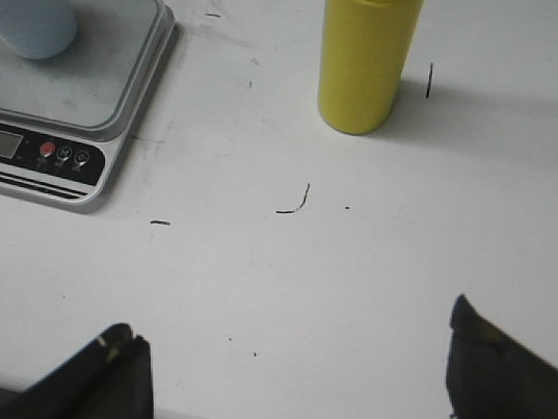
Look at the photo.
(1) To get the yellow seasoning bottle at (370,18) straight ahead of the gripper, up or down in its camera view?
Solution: up
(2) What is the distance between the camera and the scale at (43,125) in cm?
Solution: 40.8
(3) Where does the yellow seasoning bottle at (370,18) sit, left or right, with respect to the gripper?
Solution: right
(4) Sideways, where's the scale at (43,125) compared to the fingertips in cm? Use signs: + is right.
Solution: -19.7
